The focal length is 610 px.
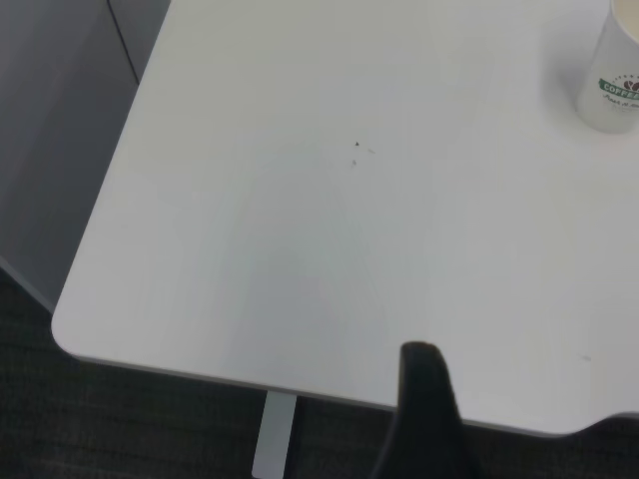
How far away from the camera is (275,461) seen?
45.68 inches

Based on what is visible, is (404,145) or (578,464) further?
(578,464)

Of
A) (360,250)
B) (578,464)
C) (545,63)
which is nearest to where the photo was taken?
(360,250)

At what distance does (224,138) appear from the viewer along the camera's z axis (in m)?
0.57

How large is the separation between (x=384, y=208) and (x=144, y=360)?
0.24 meters

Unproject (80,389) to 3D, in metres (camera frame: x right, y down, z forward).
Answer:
(-0.497, 0.290, 1.248)

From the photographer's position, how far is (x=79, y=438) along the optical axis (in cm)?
120.6

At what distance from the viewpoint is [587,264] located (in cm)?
51.5

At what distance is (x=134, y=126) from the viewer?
22.75 inches

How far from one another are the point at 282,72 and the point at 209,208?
0.17 metres

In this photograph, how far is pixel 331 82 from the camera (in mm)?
603

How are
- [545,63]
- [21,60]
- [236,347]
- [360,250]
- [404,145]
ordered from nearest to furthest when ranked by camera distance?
[236,347] → [360,250] → [404,145] → [545,63] → [21,60]

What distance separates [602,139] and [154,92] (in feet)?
1.40

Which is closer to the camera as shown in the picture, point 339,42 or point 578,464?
point 339,42

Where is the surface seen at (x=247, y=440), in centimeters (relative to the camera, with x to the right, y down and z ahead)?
(-15.5, 38.1, 120.5)

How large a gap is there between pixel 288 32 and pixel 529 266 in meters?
0.34

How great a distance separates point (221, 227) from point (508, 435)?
0.90 meters

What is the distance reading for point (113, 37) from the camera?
0.99 metres

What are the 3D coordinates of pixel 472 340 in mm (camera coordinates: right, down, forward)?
(116, 75, 485)

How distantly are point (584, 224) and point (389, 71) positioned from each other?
23.6cm

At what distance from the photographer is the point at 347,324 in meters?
0.49

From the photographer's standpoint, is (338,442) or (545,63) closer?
(545,63)

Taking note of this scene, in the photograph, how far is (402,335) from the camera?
19.16 inches
